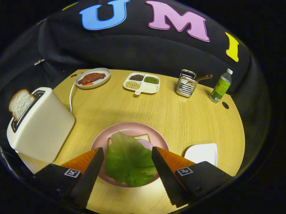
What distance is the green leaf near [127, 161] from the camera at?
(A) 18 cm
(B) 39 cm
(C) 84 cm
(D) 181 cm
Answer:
(A)
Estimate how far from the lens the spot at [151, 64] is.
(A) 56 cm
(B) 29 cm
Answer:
(A)
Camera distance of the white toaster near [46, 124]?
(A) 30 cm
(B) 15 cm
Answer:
(B)
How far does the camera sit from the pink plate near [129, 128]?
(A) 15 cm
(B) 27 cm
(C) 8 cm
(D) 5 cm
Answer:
(B)
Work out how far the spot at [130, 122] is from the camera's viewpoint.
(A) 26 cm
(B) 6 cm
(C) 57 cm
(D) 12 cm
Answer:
(A)
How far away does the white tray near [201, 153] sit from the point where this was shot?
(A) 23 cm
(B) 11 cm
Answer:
(A)
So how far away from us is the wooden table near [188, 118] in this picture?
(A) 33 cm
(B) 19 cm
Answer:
(A)
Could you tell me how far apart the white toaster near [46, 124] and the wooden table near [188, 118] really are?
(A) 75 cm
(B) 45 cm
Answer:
(B)
